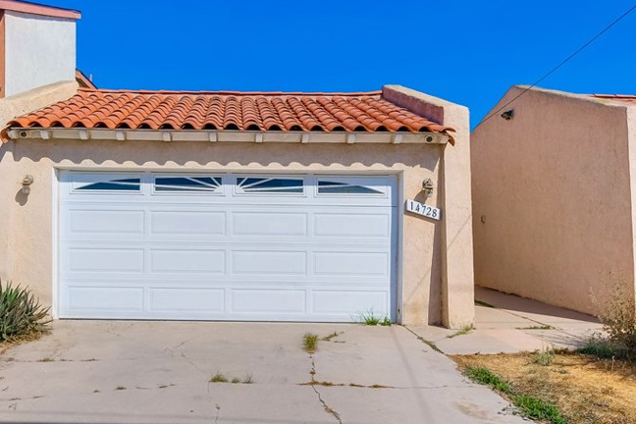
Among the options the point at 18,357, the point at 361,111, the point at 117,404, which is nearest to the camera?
the point at 117,404

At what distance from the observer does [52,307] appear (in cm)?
800

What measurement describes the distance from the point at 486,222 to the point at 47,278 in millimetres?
9406

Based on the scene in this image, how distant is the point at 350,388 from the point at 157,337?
2.99 meters

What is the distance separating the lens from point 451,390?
5.72 meters

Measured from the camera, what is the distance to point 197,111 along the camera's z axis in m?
8.99

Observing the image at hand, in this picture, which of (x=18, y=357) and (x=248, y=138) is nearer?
(x=18, y=357)

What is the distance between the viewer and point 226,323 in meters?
8.25

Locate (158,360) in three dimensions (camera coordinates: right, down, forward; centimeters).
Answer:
(-183, 168, 631)

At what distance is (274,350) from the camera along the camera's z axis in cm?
685

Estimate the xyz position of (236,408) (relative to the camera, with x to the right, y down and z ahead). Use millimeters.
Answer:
(-731, 1717, 4951)

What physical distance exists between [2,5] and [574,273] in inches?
466

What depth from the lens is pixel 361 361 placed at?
6.57m

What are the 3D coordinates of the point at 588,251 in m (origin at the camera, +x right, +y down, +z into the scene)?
(4.39, 0.62, 9.47)

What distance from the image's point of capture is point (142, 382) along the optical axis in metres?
5.55

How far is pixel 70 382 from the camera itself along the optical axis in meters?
5.48

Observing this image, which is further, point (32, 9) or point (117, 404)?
point (32, 9)

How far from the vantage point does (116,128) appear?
758 cm

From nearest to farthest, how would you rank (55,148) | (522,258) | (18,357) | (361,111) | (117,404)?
1. (117,404)
2. (18,357)
3. (55,148)
4. (361,111)
5. (522,258)

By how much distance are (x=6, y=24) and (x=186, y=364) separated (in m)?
8.56

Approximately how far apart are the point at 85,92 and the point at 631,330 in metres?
9.28

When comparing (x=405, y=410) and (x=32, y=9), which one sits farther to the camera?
(x=32, y=9)

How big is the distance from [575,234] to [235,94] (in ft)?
22.1
